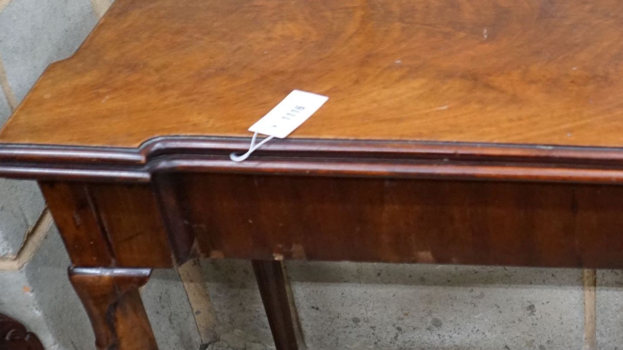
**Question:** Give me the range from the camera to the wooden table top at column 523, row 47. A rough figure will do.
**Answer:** Approximately 4 feet.

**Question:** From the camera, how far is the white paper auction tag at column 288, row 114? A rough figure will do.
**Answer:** Approximately 4 feet.

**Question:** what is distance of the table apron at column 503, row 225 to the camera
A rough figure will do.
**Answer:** Approximately 4 feet.

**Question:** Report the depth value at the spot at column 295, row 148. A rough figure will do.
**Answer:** Approximately 4 feet.

